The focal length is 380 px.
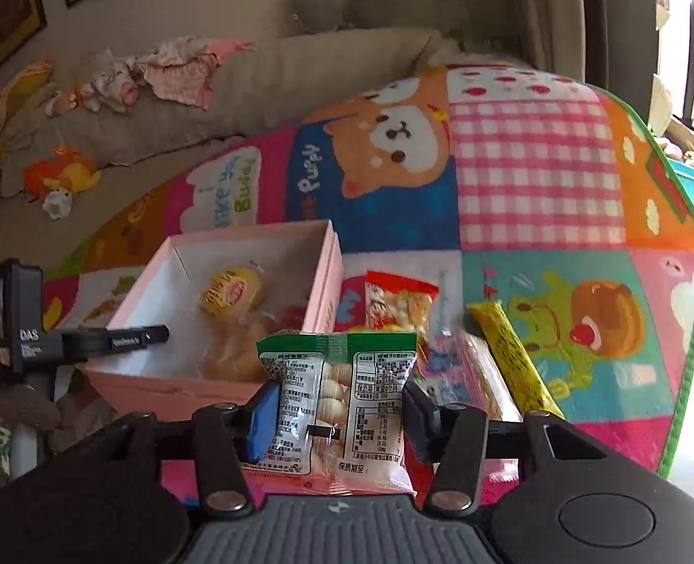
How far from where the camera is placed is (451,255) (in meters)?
0.40

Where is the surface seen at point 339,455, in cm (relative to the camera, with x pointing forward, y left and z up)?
(11.7, 0.2, -5.7)

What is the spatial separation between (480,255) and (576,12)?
589 mm

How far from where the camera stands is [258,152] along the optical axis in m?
0.48

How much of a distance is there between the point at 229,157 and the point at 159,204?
12.8 centimetres

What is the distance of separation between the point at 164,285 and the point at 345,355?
0.33 metres

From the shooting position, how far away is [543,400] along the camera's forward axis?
0.25 meters

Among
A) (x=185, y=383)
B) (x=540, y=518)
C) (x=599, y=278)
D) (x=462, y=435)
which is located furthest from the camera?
(x=599, y=278)

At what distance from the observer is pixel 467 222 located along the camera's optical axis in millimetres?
394

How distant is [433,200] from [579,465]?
0.37 metres

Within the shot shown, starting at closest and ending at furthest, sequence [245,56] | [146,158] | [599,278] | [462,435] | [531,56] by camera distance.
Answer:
[462,435] < [599,278] < [531,56] < [245,56] < [146,158]

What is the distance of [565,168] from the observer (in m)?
0.36

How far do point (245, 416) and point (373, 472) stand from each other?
4.9 centimetres

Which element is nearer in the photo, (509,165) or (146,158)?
(509,165)

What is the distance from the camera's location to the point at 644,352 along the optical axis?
0.27m

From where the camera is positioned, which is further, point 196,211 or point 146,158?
point 146,158

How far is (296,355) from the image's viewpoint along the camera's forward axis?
13.2cm

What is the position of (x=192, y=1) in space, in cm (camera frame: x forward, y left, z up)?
(100.2, 53.7, 100.6)

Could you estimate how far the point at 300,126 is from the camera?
48.5 centimetres

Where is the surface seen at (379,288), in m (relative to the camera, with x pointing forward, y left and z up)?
(0.362, -0.031, -0.006)

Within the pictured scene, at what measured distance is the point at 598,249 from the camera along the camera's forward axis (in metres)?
0.35

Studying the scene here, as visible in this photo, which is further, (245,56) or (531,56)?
(245,56)

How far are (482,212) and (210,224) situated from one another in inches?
13.26
